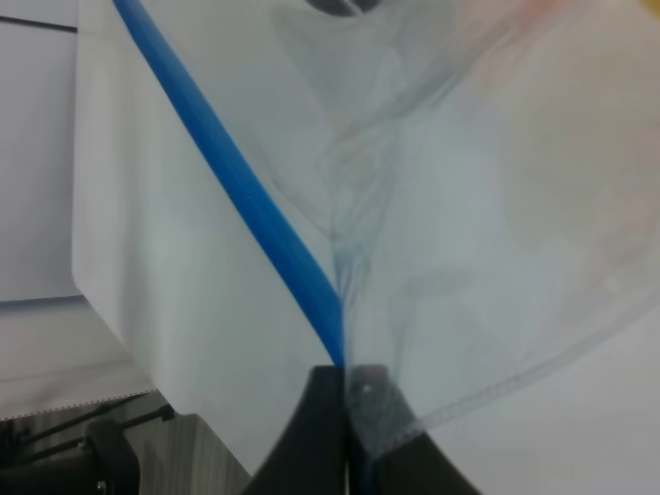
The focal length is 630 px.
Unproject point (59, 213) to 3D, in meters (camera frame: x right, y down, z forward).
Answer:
(-0.383, -0.048, 0.890)

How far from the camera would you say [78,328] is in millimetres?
1358

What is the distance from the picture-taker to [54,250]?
932 millimetres

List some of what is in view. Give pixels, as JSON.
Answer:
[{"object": "blue strip", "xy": [233, 180]}]

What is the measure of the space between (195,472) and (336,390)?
2.307 metres

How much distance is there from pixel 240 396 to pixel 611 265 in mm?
325

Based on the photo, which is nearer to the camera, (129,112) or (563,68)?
(563,68)

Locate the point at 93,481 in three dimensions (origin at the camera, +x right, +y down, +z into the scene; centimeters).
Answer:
(-23.1, 22.5, 61.4)

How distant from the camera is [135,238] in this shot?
0.649 m

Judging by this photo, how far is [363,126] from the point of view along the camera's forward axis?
37.0 cm

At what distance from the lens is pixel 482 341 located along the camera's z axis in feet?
1.001

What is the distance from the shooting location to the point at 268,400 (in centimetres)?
46.3

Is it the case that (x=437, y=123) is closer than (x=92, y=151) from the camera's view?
Yes

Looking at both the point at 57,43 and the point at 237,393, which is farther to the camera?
the point at 57,43

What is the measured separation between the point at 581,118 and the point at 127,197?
1.671ft

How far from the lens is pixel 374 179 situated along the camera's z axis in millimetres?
357

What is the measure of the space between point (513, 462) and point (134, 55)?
0.503 meters

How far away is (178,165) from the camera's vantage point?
1.809ft
